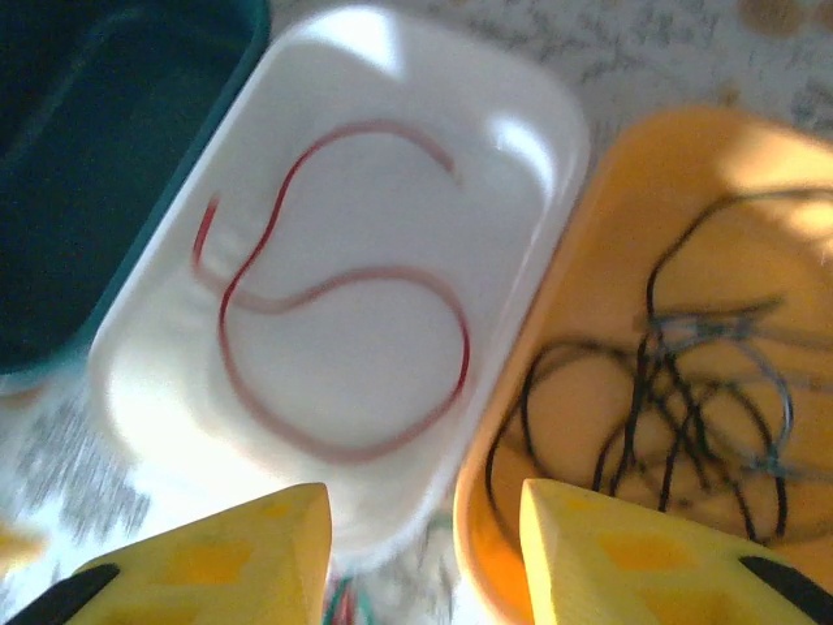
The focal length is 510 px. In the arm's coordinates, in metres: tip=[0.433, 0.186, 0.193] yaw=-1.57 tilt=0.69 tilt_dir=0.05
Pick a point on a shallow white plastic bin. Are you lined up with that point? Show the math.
Shallow white plastic bin: pixel (352, 365)
Spot straight below the gripper: (436, 472)
Offset right in the image ≈ -0.046 m
Offset up in the image ≈ 0.053 m
Image right, in the arm's axes = (cos(yaw), sin(yaw)) = (cos(-1.57), sin(-1.57)) = (0.001, -1.000)
Image up, in the arm's axes = (-sin(yaw), cos(yaw)) = (1.000, 0.001)
Move = offset right × image right + offset up × image up = -0.046 × (0.001, -1.000) + 0.053 × (1.000, 0.001) = (0.053, 0.046) m
New position = tip + move = (0.433, 0.186) + (0.053, 0.046) = (0.486, 0.232) m
Distance to move = √(0.053² + 0.046²) = 0.070 m
Lined up (within 0.02 m)? 0.070 ≥ 0.02, so no
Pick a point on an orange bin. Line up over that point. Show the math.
Orange bin: pixel (686, 156)
Spot straight below the gripper: (436, 472)
Offset right in the image ≈ 0.128 m
Offset up in the image ≈ 0.148 m
Image right, in the arm's axes = (cos(yaw), sin(yaw)) = (cos(-1.57), sin(-1.57)) = (0.001, -1.000)
Image up, in the arm's axes = (-sin(yaw), cos(yaw)) = (1.000, 0.001)
Move = offset right × image right + offset up × image up = 0.128 × (0.001, -1.000) + 0.148 × (1.000, 0.001) = (0.148, -0.128) m
New position = tip + move = (0.433, 0.186) + (0.148, -0.128) = (0.581, 0.058) m
Distance to move = √(0.148² + (-0.128)²) = 0.196 m
Already lined up (within 0.02 m)? 0.196 ≥ 0.02, so no
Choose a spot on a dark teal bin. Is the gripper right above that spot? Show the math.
Dark teal bin: pixel (117, 87)
Spot straight below the gripper: (436, 472)
Offset right in the image ≈ -0.196 m
Offset up in the image ≈ 0.230 m
Image right, in the arm's axes = (cos(yaw), sin(yaw)) = (cos(-1.57), sin(-1.57)) = (0.001, -1.000)
Image up, in the arm's axes = (-sin(yaw), cos(yaw)) = (1.000, 0.001)
Move = offset right × image right + offset up × image up = -0.196 × (0.001, -1.000) + 0.230 × (1.000, 0.001) = (0.230, 0.196) m
New position = tip + move = (0.433, 0.186) + (0.230, 0.196) = (0.663, 0.382) m
Distance to move = √(0.230² + 0.196²) = 0.302 m
Lined up (within 0.02 m)? 0.302 ≥ 0.02, so no
